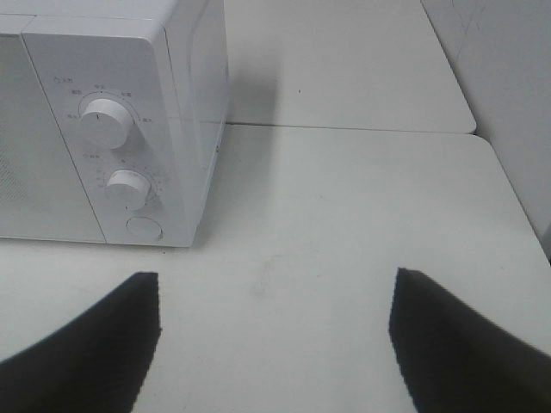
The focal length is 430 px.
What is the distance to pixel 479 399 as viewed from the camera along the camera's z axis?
2.97 inches

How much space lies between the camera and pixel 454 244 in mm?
495

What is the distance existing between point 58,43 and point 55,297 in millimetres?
259

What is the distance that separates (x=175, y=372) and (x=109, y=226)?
16.0cm

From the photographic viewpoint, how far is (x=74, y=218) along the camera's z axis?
44.0 centimetres

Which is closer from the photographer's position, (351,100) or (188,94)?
(188,94)

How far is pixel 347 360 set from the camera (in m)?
0.396

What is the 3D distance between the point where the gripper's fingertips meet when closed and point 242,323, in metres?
0.316

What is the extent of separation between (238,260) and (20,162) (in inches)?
9.05

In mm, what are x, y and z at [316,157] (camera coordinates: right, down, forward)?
(56, -45, 595)

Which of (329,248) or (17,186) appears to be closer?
(17,186)

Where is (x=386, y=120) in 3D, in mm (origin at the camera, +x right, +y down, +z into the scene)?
(169, -105, 657)

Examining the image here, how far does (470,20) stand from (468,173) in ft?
0.947

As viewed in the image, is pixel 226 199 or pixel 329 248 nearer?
pixel 329 248

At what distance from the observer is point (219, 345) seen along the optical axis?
1.323 feet

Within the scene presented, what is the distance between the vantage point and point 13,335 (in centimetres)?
40.7

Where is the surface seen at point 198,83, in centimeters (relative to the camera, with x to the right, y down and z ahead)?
(-8.0, -10.9, 44.3)

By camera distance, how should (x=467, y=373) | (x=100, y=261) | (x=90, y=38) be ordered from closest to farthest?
(x=467, y=373)
(x=90, y=38)
(x=100, y=261)

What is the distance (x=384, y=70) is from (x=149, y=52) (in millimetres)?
544

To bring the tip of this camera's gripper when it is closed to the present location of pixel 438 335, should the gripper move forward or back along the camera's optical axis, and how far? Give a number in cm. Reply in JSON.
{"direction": "back", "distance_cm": 2.8}

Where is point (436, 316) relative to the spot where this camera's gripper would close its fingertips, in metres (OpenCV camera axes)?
(0.034, -0.004, -0.028)

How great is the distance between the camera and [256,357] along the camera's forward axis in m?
0.396

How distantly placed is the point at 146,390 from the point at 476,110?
1.963 feet

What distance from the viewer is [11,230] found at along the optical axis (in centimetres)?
46.0

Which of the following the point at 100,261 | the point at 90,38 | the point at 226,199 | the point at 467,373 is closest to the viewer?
the point at 467,373

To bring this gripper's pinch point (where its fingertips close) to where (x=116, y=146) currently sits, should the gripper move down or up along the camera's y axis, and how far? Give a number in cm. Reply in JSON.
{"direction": "up", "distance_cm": 6.6}

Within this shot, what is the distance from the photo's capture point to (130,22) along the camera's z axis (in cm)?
31.0
